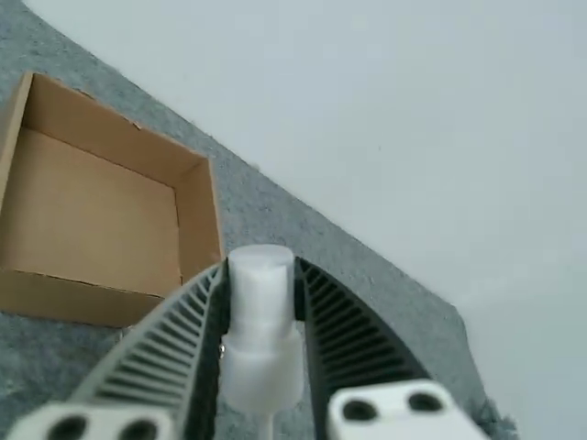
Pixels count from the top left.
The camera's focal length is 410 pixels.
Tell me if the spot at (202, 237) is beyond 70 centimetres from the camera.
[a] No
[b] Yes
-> a
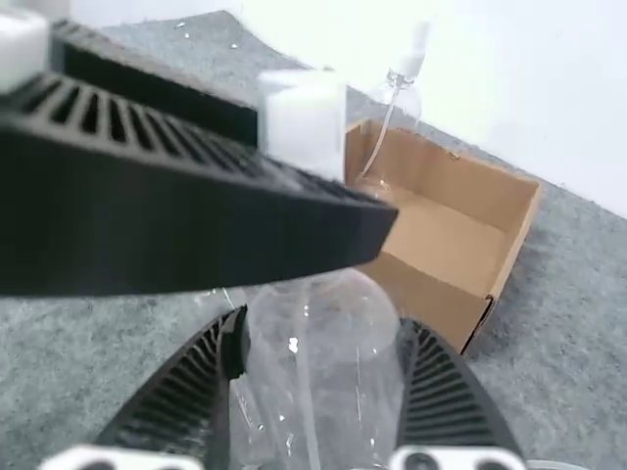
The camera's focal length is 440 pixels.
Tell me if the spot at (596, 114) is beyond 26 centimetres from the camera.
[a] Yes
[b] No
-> a
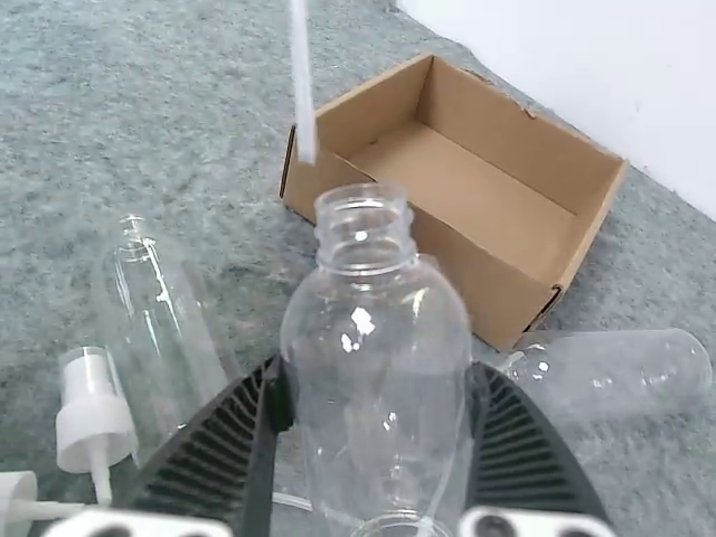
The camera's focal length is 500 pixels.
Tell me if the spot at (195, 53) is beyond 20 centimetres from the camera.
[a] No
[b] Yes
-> b
